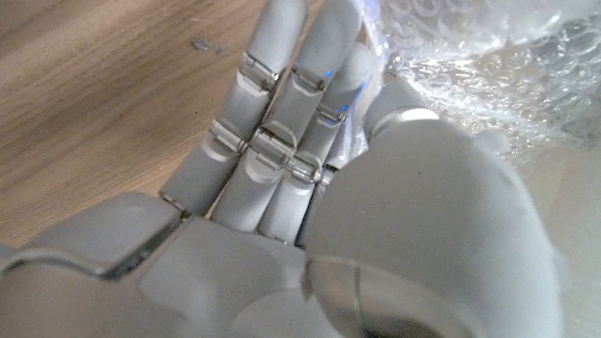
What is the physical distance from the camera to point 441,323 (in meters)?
0.047

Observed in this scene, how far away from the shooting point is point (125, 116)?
9.31 inches

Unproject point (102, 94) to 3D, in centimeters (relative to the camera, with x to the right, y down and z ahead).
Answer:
(-16.3, -5.6, 21.7)

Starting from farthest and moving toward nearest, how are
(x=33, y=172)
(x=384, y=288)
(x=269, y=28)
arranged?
1. (x=33, y=172)
2. (x=269, y=28)
3. (x=384, y=288)

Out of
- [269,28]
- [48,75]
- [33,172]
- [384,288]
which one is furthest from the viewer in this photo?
[33,172]

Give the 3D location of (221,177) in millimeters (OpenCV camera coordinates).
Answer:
(-28, 3, 96)

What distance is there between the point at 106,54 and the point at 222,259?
0.212 meters

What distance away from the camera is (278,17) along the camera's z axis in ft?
0.288

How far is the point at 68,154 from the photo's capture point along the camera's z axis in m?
0.233

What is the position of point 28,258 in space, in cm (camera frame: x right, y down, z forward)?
(-5.5, 1.7, 5.3)

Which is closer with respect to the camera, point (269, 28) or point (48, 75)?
point (269, 28)

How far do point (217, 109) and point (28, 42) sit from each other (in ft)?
0.457

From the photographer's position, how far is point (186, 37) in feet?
0.724

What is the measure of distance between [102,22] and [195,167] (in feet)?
0.565

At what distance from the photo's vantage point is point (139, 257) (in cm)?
6.3

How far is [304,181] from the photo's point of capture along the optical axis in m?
0.109

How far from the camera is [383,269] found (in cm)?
5.2

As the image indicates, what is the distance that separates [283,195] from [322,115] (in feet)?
0.108

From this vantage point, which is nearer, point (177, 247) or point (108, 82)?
point (177, 247)

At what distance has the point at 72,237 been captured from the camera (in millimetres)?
58

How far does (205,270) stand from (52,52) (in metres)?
0.219

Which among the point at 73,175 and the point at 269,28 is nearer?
the point at 269,28

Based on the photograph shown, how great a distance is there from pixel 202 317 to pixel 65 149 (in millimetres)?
260
